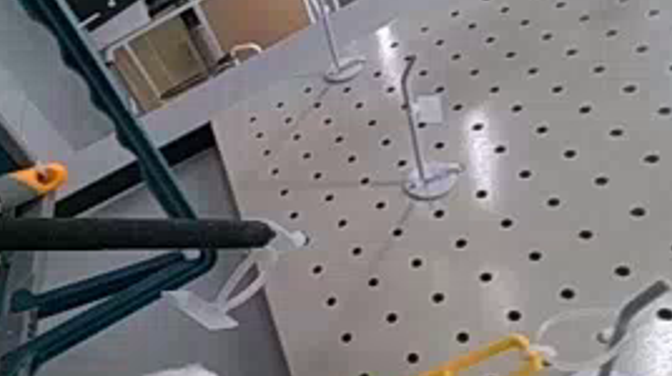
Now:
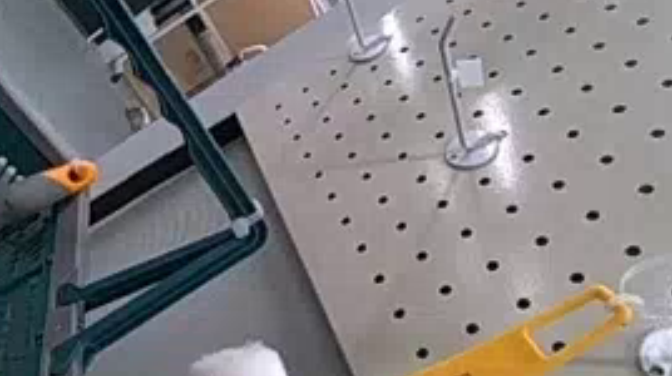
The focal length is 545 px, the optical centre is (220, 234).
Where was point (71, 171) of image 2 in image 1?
[38, 174]
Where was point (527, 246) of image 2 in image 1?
[472, 281]
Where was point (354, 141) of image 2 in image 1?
[321, 162]
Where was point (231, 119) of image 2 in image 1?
[205, 128]
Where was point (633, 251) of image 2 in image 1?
[567, 294]
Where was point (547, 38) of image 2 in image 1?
[511, 77]
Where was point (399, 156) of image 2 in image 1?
[362, 181]
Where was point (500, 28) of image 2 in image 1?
[468, 62]
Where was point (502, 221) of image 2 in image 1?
[451, 255]
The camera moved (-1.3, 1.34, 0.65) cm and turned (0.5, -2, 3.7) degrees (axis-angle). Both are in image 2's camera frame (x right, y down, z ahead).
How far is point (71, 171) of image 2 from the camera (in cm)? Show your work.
In image 1: (38, 174)
Lens distortion: small
Without the rotation = (38, 174) rotated by (-0.5, 2, -3.7) degrees = (56, 191)
Disparity in y = 191 - 171 = 20 px
Pixels from centre = 191 - 234 = -43 px
Depth = (focal length * move down - pixels from centre * move ahead) / disparity = (545 * 1.34 - (-43) * 0.65) / 20 = (730.3 - (-27.95)) / 20 = 758.25 / 20 = 37.9 cm
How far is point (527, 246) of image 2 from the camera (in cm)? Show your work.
In image 1: (472, 281)
Lens distortion: small
Without the rotation = (472, 281) rotated by (-0.5, 2, -3.7) degrees = (498, 269)
Disparity in x = 498 - 527 = -29 px
Pixels from centre = 498 - 220 = 278 px
Depth = (focal length * move right - pixels from centre * move ahead) / disparity = (545 * (-1.3) - 278 * 0.65) / (-29) = (-708.5 - 180.7) / (-29) = -889.2 / (-29) = 30.7 cm
